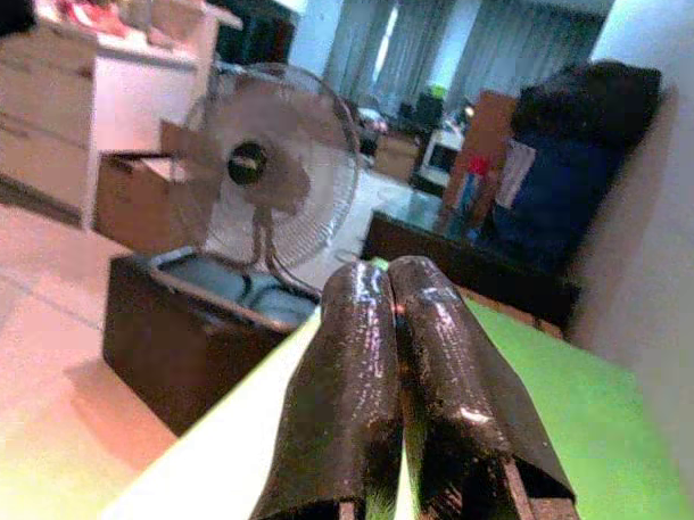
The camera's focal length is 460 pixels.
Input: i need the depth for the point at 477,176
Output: I'd say 134.4 centimeters.
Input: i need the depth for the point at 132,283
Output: I'd say 97.8 centimeters.
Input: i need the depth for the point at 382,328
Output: I'd say 7.0 centimeters.
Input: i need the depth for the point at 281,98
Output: I'd say 88.5 centimeters.
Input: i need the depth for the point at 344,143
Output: I'd say 86.6 centimeters.
